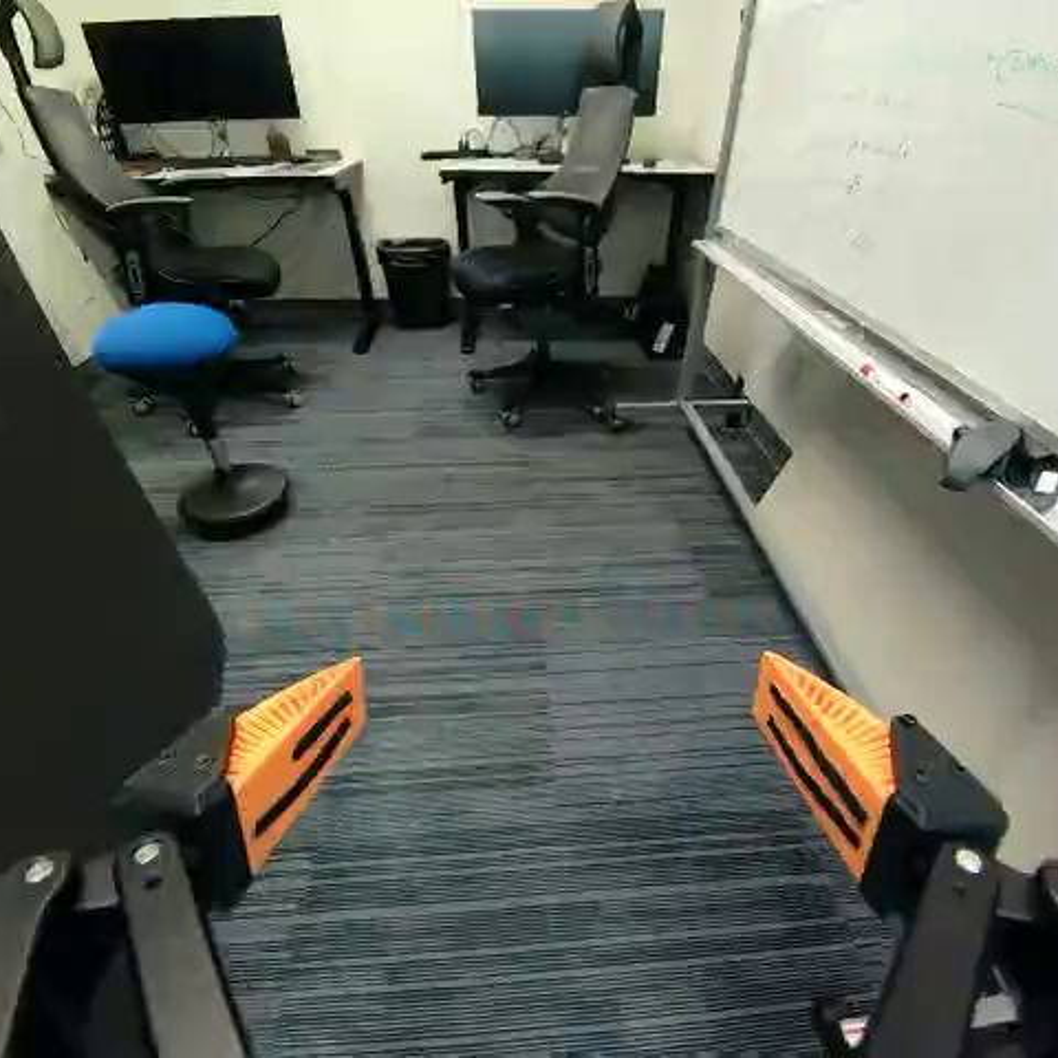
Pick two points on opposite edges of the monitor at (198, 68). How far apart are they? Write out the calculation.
Real size ≈ 81.4 cm
Edges: (97, 72), (288, 66)
Size in pixels = √((288 − 97)² + (72 − 66)²) = 191 px
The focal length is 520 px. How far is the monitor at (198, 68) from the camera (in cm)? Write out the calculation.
Depth = focal length × real size / size in pixels = 520 × 81.4 / 191 = 221.6 cm
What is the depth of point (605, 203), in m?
1.740
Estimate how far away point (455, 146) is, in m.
2.552
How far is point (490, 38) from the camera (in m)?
2.111
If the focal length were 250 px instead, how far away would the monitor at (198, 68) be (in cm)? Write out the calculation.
Depth = focal length × real size / size in pixels = 250 × 81.4 / 191 = 106.5 cm
